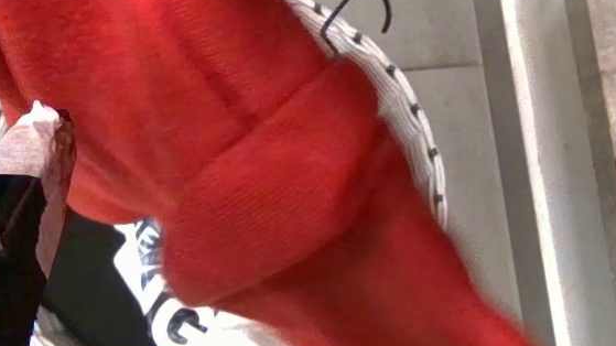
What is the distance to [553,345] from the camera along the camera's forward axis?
886mm

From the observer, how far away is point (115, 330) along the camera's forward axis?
1.883ft

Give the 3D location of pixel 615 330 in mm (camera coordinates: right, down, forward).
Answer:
(327, 166, 762)

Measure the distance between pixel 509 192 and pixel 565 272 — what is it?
14.3cm

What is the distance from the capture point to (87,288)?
1.892 feet

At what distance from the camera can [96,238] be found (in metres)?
0.58

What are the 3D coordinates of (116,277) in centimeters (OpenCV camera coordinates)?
(-15.5, 8.4, 57.7)

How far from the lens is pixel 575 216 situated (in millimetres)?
826

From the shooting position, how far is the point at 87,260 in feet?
1.90

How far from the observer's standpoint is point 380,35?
3.220ft

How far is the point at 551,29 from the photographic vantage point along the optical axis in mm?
848

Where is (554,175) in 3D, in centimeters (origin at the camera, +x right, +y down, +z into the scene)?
(29.9, 0.3, 86.6)

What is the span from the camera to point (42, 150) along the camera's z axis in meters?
0.10
